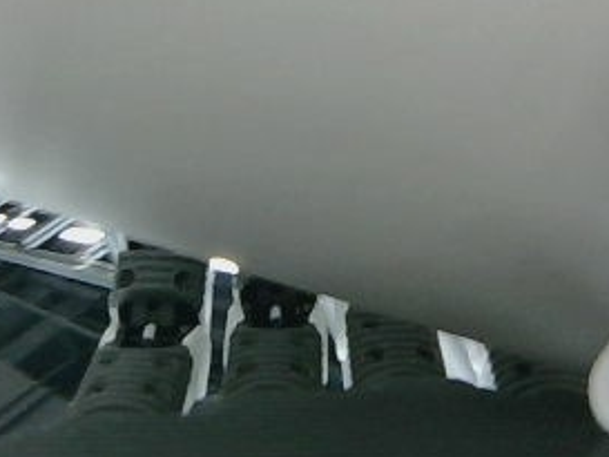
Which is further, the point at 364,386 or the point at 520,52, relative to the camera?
the point at 364,386

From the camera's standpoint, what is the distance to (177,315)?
0.515 feet

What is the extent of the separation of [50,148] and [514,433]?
60mm

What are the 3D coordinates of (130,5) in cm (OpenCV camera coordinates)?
(-1.8, -2.3, 10.7)

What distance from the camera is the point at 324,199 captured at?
113mm

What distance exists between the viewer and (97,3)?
0.354ft

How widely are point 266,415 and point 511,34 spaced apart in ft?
0.144

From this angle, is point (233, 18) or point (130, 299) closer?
point (233, 18)

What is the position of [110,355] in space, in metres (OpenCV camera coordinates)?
(-0.027, 0.018, 0.147)

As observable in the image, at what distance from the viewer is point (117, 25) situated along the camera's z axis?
108 mm

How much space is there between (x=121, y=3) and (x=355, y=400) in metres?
0.047

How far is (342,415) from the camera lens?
9.9cm

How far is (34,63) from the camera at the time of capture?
113 millimetres

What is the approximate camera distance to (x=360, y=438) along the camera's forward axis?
0.096 m

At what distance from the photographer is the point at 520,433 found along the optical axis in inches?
3.87

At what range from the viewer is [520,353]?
127mm

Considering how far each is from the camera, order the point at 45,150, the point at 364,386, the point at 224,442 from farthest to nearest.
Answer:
the point at 364,386 > the point at 45,150 > the point at 224,442

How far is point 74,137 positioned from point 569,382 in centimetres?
6.9

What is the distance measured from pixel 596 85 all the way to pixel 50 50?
0.058 metres

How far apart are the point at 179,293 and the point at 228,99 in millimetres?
52

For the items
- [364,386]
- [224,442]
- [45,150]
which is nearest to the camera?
[224,442]

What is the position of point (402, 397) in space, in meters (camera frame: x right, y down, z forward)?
(0.010, 0.016, 0.103)

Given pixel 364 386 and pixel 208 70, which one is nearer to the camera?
pixel 208 70
